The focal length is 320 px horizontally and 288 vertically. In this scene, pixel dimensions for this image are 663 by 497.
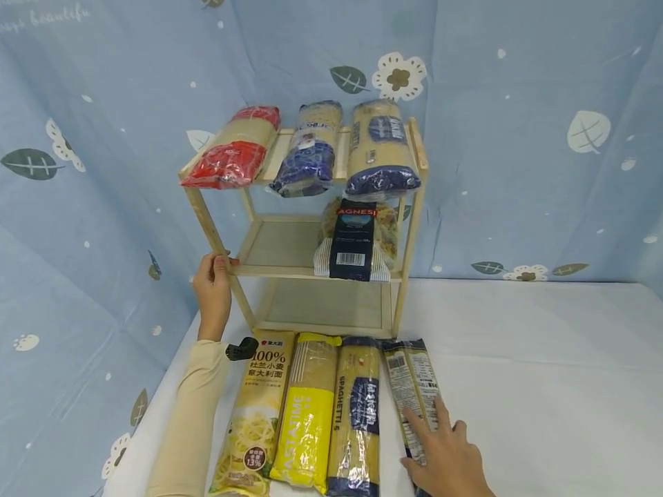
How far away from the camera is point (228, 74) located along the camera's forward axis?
508 mm

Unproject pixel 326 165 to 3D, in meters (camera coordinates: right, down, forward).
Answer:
(-0.006, -0.097, 0.340)

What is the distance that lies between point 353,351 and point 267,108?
49.4 cm

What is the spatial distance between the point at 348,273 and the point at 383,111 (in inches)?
10.59

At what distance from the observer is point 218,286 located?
1.614ft

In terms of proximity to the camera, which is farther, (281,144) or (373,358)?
(373,358)

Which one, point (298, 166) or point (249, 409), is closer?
point (298, 166)

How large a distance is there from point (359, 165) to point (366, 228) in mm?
165

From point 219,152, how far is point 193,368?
12.22 inches

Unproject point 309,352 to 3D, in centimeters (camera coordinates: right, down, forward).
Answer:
(-4.2, 22.0, 60.9)

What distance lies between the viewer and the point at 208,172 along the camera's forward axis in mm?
341

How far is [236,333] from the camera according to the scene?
0.68 meters

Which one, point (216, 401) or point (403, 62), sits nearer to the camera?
point (216, 401)

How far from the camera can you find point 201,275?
50.2cm

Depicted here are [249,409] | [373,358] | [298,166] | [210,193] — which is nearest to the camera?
[298,166]

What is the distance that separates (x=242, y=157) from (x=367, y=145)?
14.6cm

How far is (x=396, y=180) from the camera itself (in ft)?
1.05

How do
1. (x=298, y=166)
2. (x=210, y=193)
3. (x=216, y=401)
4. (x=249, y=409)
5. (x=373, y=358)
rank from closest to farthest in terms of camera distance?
(x=298, y=166)
(x=216, y=401)
(x=249, y=409)
(x=373, y=358)
(x=210, y=193)

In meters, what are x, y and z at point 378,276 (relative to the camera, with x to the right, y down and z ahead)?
(0.069, 0.046, 0.477)

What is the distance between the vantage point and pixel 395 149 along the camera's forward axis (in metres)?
0.36

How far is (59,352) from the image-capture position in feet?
1.32

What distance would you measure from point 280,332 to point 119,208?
1.296 feet

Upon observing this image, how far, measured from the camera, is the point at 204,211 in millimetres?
451
